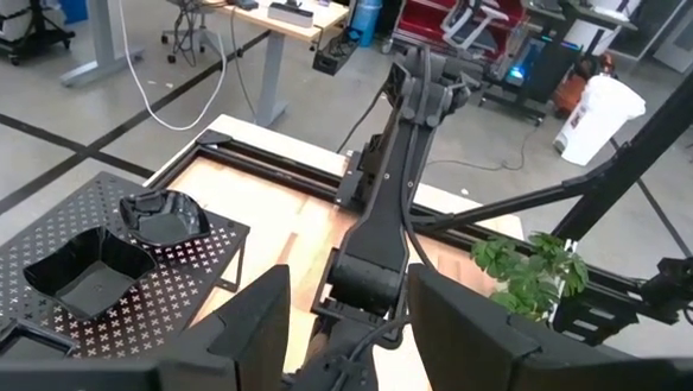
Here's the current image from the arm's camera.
**Can you tell me the distance from the gripper's fingers to the small glossy black dish @ 84,275?
1. 0.374m
2. 0.182m**
1

**State the distance between the gripper fingertips and the glossy mini plate @ 164,218.
1. 0.653m
2. 0.393m
3. 1.084m
4. 1.800m**
2

